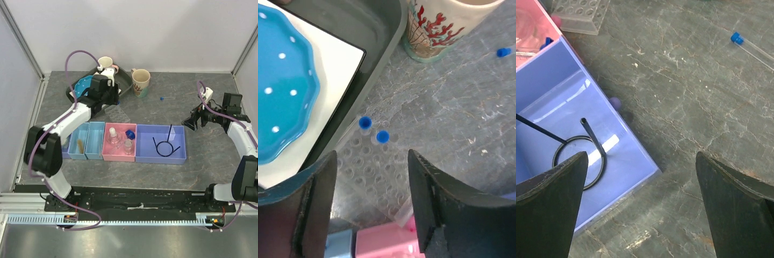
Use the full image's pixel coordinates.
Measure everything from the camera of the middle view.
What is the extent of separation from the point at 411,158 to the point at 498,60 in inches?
11.58

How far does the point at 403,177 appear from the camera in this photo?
11.86 inches

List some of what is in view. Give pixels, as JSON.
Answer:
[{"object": "clear welled tray", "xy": [380, 175]}]

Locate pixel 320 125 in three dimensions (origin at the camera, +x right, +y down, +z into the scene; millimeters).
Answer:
(-85, -4, 263)

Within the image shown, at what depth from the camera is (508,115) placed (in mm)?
336

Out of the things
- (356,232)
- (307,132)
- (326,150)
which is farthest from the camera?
(356,232)

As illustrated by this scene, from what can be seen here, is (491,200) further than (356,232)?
No

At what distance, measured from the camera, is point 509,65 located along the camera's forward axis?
347mm

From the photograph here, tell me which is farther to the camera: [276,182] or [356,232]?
[356,232]

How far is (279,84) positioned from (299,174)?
185mm

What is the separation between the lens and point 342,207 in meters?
0.286

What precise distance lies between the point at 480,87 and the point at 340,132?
0.232 metres

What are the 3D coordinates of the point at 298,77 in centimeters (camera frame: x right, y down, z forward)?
(-10.6, -6.2, 24.7)

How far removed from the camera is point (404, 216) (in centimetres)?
26.4

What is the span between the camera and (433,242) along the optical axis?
0.286ft

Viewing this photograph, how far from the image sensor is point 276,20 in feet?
0.782

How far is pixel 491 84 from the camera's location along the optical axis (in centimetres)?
33.8
